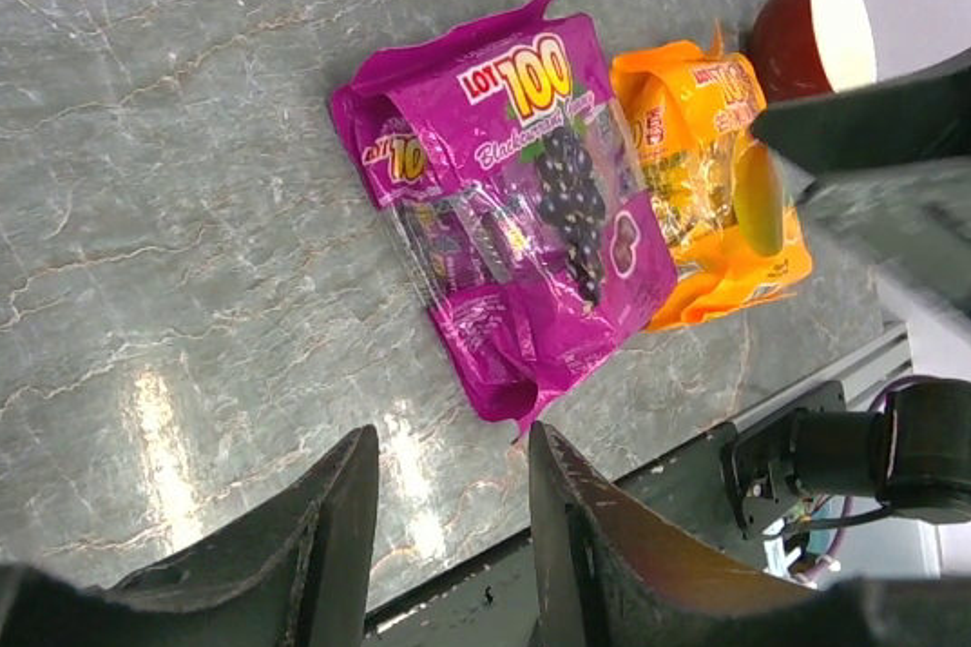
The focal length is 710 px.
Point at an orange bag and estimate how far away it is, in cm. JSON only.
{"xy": [729, 220], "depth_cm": 39.5}
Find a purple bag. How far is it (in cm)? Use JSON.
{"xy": [482, 133], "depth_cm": 28.4}
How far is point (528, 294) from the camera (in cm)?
30.6
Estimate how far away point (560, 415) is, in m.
0.384
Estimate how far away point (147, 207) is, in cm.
24.9
